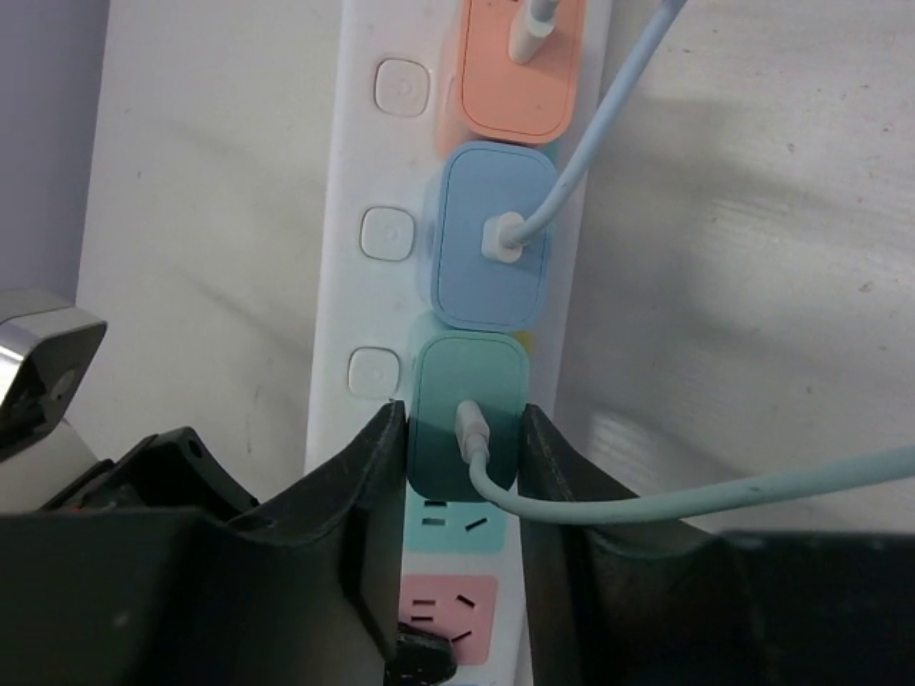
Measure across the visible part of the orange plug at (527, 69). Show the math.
Real span ≈ 2.8 cm
Edges: (458, 63), (578, 74)
Span in the image = √((578 - 458)² + (74 - 63)²) = 121 px
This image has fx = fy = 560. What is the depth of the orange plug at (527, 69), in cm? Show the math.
Distance = focal length · real span / span in the image = 560 · 2.8 / 121 = 13.0 cm
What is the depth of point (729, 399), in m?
0.17
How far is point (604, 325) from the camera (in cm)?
19.2
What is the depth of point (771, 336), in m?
0.16
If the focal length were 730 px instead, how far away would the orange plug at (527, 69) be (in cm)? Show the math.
Distance = focal length · real span / span in the image = 730 · 2.8 / 121 = 16.9 cm
